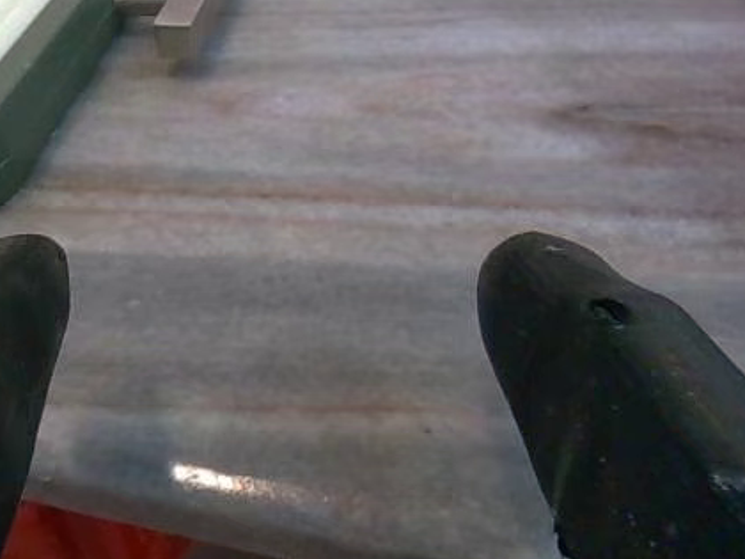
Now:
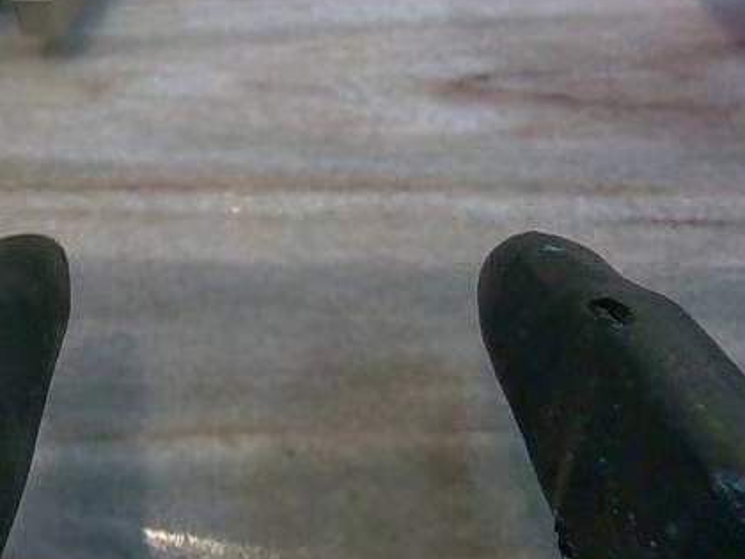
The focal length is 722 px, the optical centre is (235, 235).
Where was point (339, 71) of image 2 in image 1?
[449, 98]
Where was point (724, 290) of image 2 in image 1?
out of view
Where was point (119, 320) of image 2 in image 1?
[264, 311]
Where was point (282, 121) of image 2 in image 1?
[399, 141]
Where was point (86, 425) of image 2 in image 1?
[240, 400]
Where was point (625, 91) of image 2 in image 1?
[721, 124]
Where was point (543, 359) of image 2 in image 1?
on the gripper
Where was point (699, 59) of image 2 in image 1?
out of view
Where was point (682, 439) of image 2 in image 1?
on the gripper
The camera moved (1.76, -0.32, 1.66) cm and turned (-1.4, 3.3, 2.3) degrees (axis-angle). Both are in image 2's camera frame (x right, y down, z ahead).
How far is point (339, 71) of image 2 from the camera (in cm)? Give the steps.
In image 1: (449, 98)
Lens distortion: small
Corrected for the turn = (449, 98) rotated by (1.4, -3.3, -2.3) degrees = (400, 74)
Shift in x = 400 − 339 = 61 px
Pixels from centre = 400 − 235 = 165 px
Depth = (focal length × move right − pixels from centre × move ahead) ÷ shift = (722 × 1.76 − 165 × 1.66) ÷ 61 = (1270.72 − 273.9) ÷ 61 = 996.82 ÷ 61 = 16.3 cm
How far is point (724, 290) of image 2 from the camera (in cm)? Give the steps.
In image 1: out of view, so can't triangulate
Depth ≈ 11.8 cm
